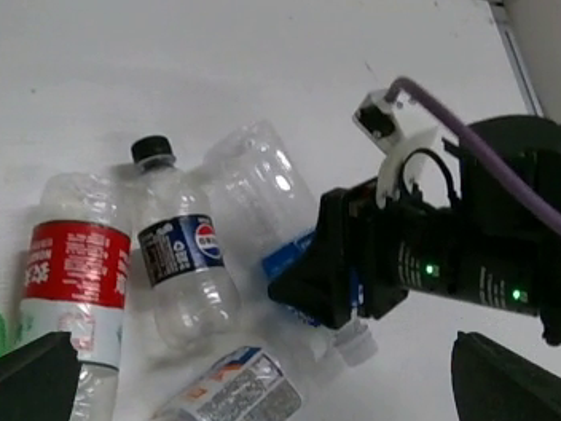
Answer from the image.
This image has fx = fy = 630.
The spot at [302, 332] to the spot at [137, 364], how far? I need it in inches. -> About 5.7 in
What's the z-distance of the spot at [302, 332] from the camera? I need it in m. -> About 0.519 m
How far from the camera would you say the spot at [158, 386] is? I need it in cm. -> About 43.9 cm
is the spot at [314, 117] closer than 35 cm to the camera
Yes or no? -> No
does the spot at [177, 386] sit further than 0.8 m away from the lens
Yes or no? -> No
